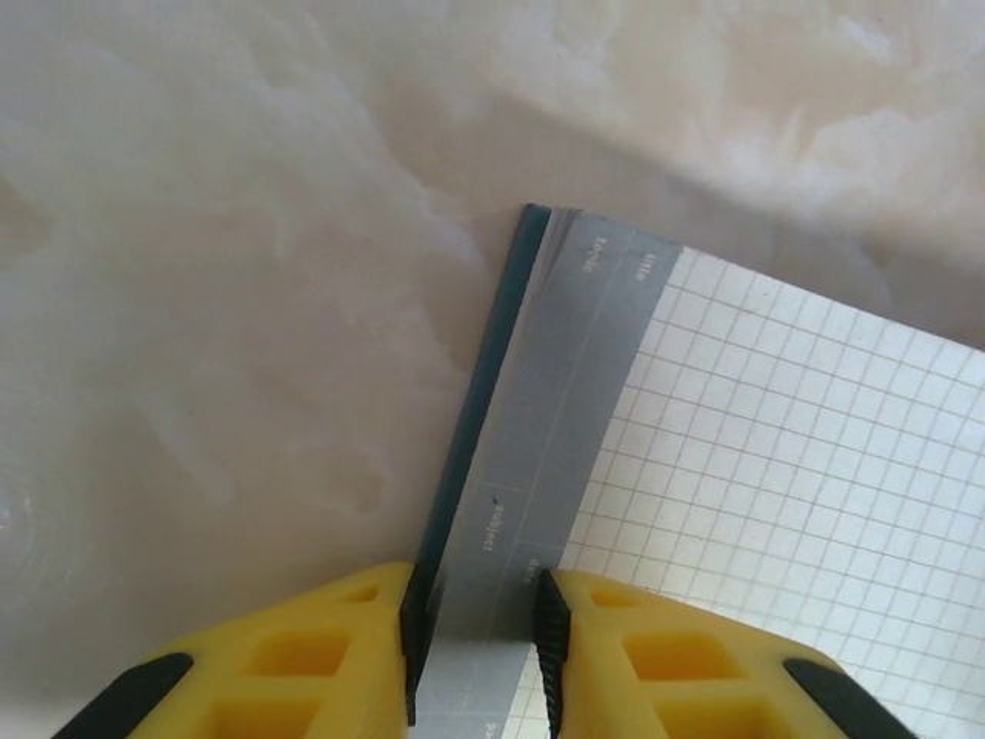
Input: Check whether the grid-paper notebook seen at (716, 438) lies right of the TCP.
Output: yes
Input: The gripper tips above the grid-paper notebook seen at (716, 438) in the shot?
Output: no
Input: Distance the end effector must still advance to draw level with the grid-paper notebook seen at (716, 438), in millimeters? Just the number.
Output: 27
